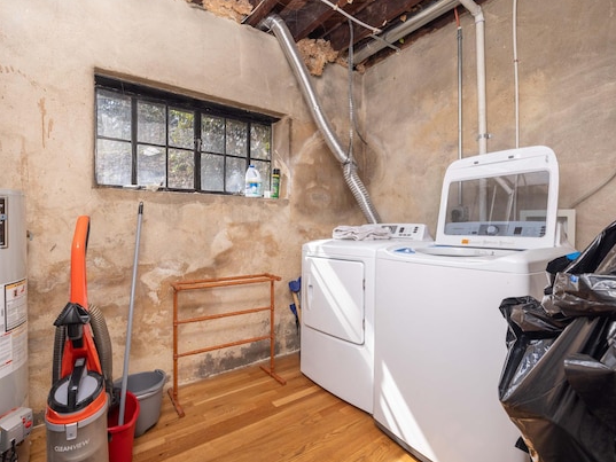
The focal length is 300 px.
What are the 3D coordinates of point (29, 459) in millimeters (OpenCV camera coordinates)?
(-1232, 1006, 1249)

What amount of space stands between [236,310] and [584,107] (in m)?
2.39

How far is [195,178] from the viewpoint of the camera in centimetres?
211

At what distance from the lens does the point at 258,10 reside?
2.04 metres

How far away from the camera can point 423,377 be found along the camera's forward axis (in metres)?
1.39

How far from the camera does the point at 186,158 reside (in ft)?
6.83

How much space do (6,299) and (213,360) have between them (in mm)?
1269

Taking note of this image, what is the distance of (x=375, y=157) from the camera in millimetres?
2774

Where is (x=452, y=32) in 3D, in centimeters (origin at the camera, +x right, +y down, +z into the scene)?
(103, -143, 225)

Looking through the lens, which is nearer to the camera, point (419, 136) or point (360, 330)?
point (360, 330)

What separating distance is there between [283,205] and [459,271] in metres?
1.42

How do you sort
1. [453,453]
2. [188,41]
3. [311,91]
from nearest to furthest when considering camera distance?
1. [453,453]
2. [188,41]
3. [311,91]

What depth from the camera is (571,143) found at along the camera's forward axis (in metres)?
1.78

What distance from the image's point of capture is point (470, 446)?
48.7 inches

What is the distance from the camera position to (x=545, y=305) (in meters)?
0.82

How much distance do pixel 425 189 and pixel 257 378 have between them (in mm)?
1878

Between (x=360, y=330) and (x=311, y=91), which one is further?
(x=311, y=91)

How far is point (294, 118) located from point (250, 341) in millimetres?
1722

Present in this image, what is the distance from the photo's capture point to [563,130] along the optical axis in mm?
1806

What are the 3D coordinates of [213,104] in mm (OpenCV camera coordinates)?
(-695, -921, 2150)

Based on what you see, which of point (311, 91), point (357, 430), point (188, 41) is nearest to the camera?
point (357, 430)

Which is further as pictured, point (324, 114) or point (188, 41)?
point (324, 114)

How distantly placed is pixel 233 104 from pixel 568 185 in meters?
2.13
